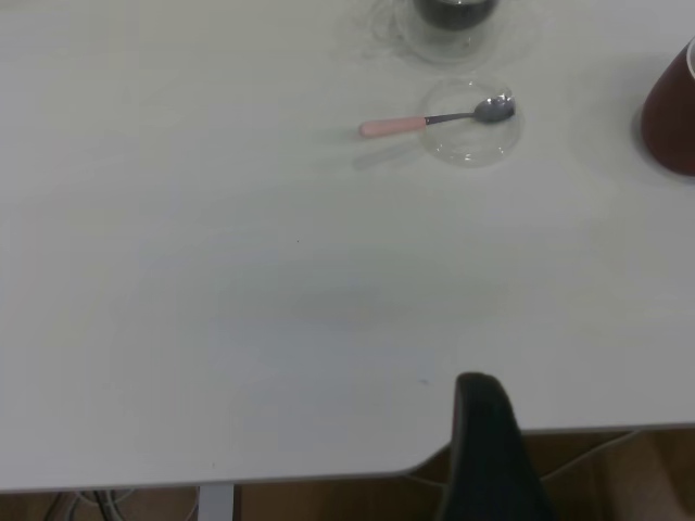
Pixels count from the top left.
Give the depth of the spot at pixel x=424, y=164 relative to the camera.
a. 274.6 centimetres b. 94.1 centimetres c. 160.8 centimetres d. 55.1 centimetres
d
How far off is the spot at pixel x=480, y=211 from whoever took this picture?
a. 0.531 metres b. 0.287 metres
a
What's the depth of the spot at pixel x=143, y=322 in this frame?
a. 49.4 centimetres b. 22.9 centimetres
a
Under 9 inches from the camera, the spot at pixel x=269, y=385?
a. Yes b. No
b
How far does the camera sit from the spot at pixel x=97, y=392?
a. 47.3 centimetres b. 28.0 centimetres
a
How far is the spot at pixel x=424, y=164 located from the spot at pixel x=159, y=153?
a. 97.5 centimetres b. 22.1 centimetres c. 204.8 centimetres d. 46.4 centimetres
b
